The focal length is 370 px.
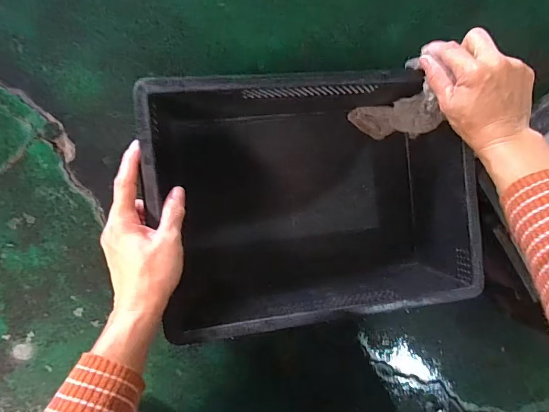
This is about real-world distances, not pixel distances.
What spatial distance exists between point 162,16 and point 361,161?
1.002ft

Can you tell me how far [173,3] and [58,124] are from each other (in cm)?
20.0

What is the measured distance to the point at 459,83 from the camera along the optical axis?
33.1 centimetres

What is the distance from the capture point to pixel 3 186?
435 mm

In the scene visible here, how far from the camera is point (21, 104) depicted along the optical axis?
17.17 inches

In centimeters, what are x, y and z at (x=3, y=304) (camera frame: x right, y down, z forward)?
(-30.7, 11.2, 43.6)

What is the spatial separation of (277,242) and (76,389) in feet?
0.840

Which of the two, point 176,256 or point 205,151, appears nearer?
point 176,256

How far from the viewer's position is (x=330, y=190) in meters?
0.483

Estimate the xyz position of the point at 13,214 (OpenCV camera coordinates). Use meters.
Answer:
(-0.295, 0.009, 0.436)

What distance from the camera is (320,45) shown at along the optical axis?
479 millimetres

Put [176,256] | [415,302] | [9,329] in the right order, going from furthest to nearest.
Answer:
1. [9,329]
2. [415,302]
3. [176,256]

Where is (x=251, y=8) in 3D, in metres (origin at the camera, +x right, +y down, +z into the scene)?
(-0.028, -0.249, 0.470)

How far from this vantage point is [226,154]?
1.485 ft

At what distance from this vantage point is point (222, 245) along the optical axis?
1.476ft

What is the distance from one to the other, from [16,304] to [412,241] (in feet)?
1.593

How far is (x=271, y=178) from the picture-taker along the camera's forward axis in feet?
1.533

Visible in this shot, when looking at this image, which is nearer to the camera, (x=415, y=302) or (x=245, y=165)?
(x=415, y=302)

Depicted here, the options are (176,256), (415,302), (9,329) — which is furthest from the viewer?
(9,329)

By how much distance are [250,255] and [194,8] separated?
1.019 feet

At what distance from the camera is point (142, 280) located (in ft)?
1.021

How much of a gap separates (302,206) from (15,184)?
33.3cm

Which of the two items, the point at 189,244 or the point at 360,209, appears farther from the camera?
the point at 360,209
